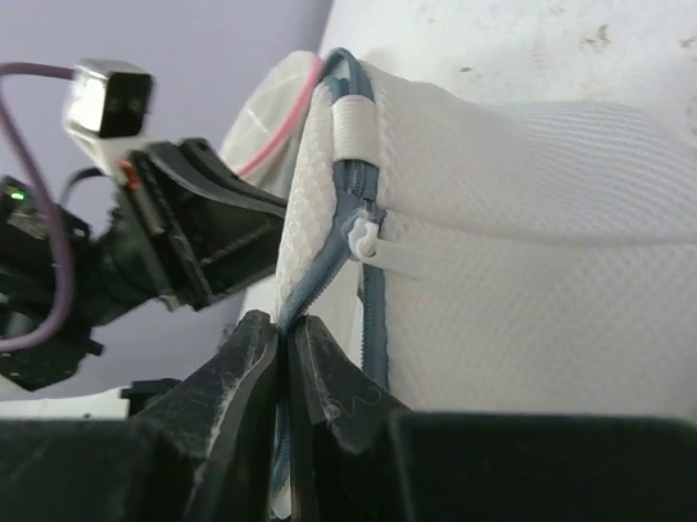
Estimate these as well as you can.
**Question:** What's the camera depth reading for the surface at (60,353)? Give it in cm.
**Answer:** 37.7

**Question:** how far is it the surface at (560,82) to the surface at (403,241)
Give it in cm.
**Answer:** 22.4

**Question:** From the camera, how far is the surface at (95,109)? Give it in cm.
**Answer:** 30.7

**Question:** Say which is more distant from the camera: the surface at (19,22) or the surface at (560,82).
**Answer:** surface at (19,22)

**Question:** Estimate depth: the surface at (534,362). Give it in cm.
**Answer:** 17.7

**Question:** Where along the depth axis is the surface at (222,8), counting from the camera? Give it in cm.
**Answer:** 75.2

**Question:** How much distance separates the camera from the surface at (403,241)? Give it in cm.
**Answer:** 16.5

